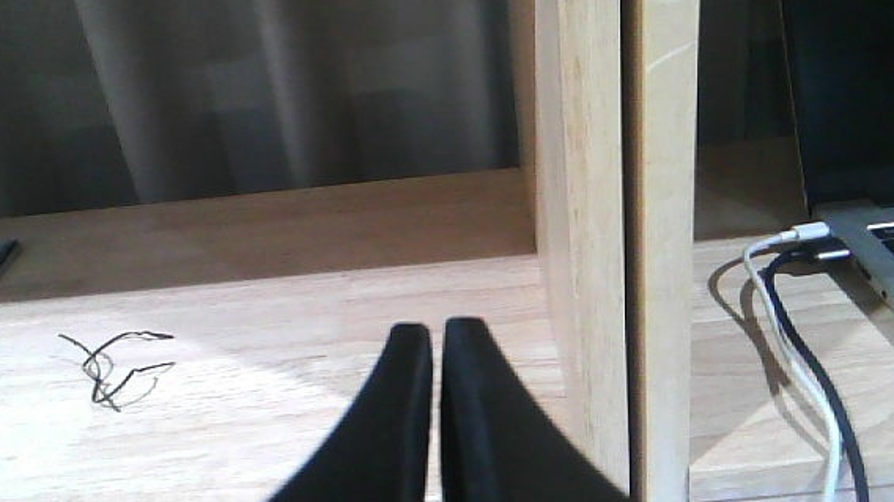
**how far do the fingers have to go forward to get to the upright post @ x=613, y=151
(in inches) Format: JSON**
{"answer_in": 5.0}

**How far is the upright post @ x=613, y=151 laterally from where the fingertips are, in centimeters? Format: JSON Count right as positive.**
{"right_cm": 5.7}

